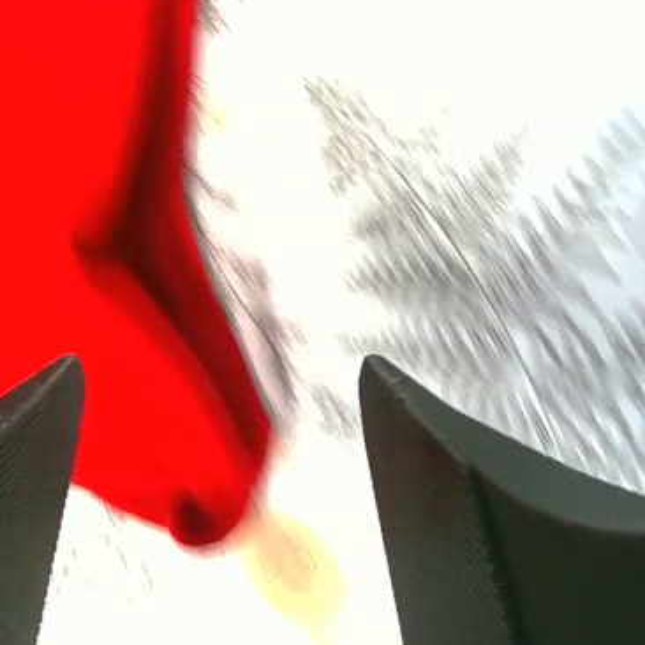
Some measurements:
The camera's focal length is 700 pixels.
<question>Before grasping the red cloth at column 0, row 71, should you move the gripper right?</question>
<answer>no</answer>
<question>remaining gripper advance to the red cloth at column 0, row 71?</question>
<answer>12.8 cm</answer>
